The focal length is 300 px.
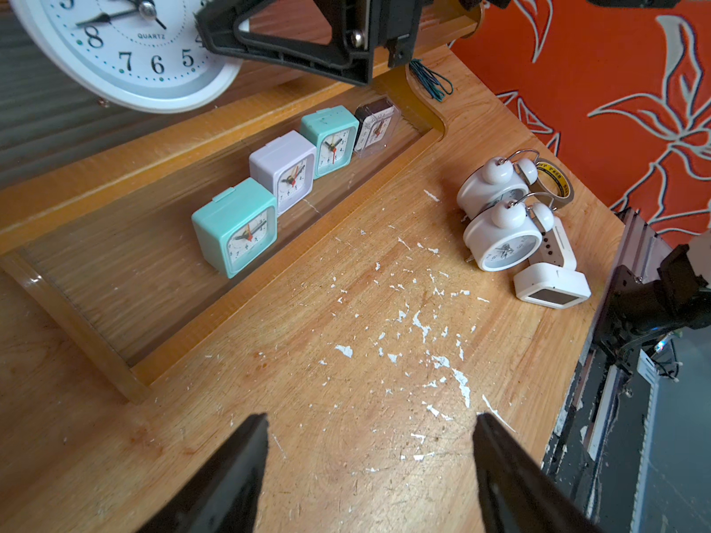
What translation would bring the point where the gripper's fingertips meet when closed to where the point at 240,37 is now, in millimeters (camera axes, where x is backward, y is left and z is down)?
(-64, 66, -163)

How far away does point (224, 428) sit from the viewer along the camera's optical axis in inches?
9.62

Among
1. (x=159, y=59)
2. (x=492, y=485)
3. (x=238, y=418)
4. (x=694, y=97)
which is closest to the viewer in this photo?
(x=492, y=485)

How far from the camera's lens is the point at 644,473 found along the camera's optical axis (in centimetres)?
35.9

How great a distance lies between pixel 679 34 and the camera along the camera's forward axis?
48.0 cm

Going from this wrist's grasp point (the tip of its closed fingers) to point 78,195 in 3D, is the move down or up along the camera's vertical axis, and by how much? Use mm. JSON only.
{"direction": "up", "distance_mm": 76}

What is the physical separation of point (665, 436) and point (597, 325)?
15.1cm

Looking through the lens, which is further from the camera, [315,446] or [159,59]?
[315,446]

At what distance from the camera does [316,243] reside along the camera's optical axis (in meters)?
0.312

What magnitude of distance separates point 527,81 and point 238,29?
0.735 metres

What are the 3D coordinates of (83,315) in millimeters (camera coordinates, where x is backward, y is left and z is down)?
(-244, 212, 36)

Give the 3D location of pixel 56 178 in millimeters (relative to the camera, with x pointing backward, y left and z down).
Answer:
(-129, 125, -35)

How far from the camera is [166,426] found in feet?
0.765

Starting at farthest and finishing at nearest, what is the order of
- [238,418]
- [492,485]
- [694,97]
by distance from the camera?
[694,97]
[238,418]
[492,485]

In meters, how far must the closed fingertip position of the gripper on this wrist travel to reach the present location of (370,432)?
0.204

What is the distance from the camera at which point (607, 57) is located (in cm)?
55.5

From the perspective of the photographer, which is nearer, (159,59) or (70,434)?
(159,59)

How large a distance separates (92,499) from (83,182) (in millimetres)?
200

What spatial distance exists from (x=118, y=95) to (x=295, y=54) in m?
0.096

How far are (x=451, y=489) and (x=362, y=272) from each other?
214 mm

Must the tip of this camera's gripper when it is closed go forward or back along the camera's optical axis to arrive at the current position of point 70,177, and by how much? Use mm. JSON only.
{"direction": "forward", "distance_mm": 34}

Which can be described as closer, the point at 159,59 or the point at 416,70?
the point at 159,59

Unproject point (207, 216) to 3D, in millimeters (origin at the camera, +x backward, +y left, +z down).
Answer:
(-229, 111, -35)

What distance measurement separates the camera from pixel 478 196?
0.385 m

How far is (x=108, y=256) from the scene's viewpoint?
26.6cm

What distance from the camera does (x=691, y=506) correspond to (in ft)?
1.189

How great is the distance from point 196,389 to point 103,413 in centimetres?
5.9
